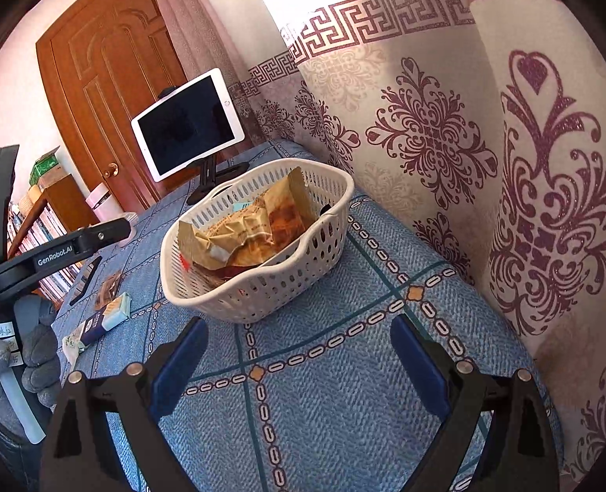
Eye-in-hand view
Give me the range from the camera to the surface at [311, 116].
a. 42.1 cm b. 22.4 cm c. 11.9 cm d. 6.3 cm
a
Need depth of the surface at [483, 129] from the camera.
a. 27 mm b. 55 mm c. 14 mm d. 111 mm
d
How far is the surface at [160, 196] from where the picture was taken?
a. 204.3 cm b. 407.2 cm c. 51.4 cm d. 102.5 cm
d
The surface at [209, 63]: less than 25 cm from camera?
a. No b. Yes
a
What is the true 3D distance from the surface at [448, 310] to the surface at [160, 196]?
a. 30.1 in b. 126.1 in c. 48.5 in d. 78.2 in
c
